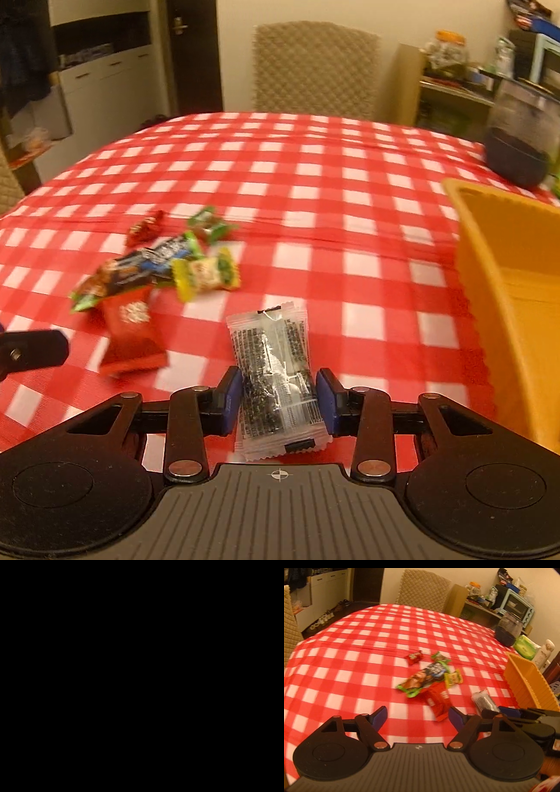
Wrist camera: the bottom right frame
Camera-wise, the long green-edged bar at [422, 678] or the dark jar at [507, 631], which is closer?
The long green-edged bar.
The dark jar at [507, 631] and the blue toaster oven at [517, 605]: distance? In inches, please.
34.9 inches.
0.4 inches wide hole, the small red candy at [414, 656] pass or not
No.
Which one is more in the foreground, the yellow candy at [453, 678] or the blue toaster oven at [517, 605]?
The yellow candy.
